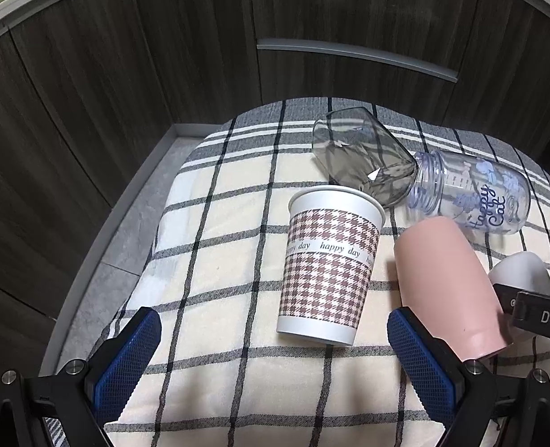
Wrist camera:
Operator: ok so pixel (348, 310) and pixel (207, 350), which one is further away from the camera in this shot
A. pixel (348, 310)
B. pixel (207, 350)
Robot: B
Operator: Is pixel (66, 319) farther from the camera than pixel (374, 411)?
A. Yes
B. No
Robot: A
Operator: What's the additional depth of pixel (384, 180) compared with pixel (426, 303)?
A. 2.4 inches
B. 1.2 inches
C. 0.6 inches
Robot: A
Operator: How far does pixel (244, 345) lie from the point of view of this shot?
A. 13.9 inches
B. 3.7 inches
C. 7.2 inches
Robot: C
